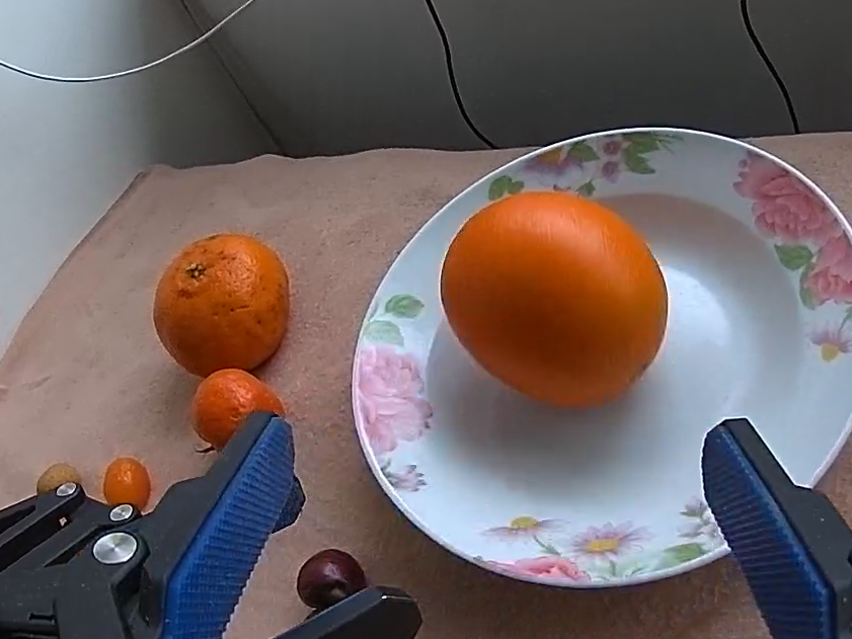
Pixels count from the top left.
Quick one: is the orange seen at <556, 298> under 10 cm wide? (yes/no) Answer: yes
Based on this photo, what's the distance between the plate seen at <845, 369> and the orange seen at <556, 298>, in centimeters? Reply in plain English. Answer: They're about 8.6 cm apart.
I want to know how far the orange seen at <556, 298> is from the camera. Measure in centimeters. Reply in plain English. Answer: Roughly 17.0 cm from the viewpoint.
